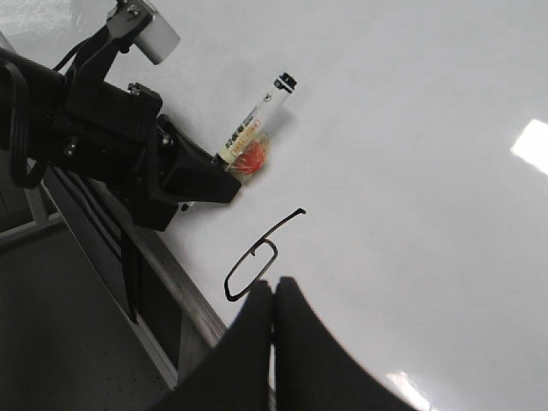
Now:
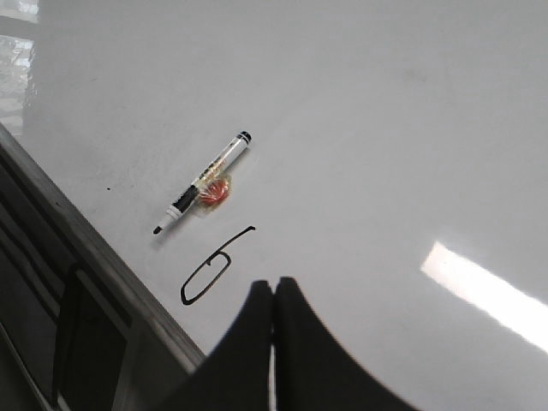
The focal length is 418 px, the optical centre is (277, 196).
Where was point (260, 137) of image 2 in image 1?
[308, 80]
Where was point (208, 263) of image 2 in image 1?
[252, 253]
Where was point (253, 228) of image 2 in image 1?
[302, 211]
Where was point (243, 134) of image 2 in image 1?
[283, 78]
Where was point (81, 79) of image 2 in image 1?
[96, 0]
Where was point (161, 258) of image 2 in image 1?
[201, 242]
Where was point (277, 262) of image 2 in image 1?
[332, 257]
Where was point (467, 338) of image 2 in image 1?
out of view
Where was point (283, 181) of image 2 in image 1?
[339, 146]
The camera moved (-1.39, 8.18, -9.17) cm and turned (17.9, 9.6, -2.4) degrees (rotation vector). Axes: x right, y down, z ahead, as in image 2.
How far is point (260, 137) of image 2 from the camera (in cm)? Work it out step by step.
In image 1: (308, 80)
Lens distortion: small
Without the rotation = (308, 80) rotated by (-17.9, -9.6, 2.4) degrees = (239, 214)
Parallax in y = 214 − 137 = 77 px
Pixels from centre = 214 − 196 = 18 px
Depth = (focal length × move down − pixels from centre × move ahead) ÷ parallax = (418 × 8.18 − 18 × (-9.17)) ÷ 77 = (3419.24 − (-165.06)) ÷ 77 = 3584.3 ÷ 77 = 46.5 cm
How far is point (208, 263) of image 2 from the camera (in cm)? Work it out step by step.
In image 1: (252, 253)
Lens distortion: small
Without the rotation = (252, 253) rotated by (-17.9, -9.6, 2.4) degrees = (168, 398)
Parallax in y = 398 − 263 = 135 px
Pixels from centre = 398 − 196 = 202 px
Depth = (focal length × move down − pixels from centre × move ahead) ÷ parallax = (418 × 8.18 − 202 × (-9.17)) ÷ 135 = (3419.24 − (-1852.34)) ÷ 135 = 5271.58 ÷ 135 = 39.0 cm
